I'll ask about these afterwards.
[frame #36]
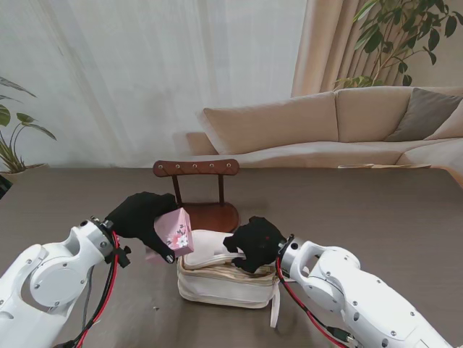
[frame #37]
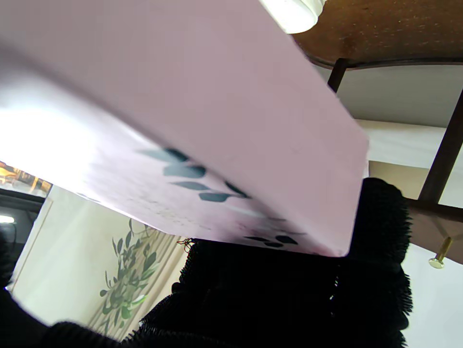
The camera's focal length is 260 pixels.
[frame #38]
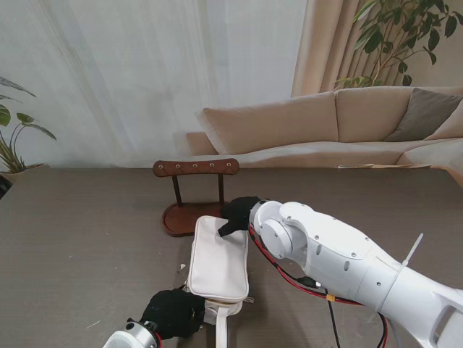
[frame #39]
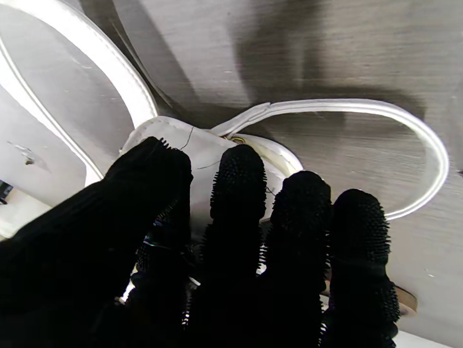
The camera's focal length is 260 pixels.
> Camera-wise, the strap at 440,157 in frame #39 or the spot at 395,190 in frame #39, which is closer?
the strap at 440,157 in frame #39
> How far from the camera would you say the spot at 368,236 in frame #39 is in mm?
93 millimeters
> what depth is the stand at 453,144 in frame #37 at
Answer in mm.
218 millimeters
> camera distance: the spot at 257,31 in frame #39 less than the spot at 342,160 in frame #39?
yep
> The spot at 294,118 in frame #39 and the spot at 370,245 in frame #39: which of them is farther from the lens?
the spot at 294,118 in frame #39
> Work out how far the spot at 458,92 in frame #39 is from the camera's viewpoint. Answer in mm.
93 millimeters
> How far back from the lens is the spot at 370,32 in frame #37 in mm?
272 millimeters
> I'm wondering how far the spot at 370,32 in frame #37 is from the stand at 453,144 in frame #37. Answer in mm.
135 millimeters
